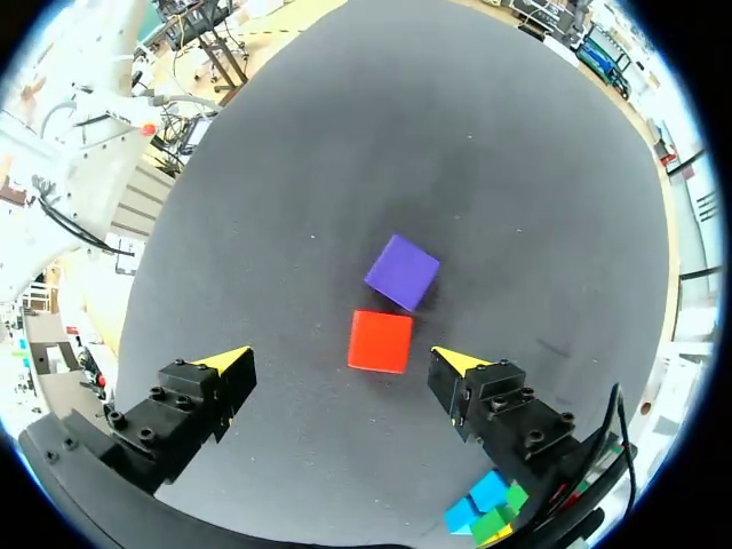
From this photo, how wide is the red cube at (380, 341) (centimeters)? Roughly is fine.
About 3 cm.
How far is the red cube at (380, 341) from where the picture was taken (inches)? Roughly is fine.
Close to 5 in.
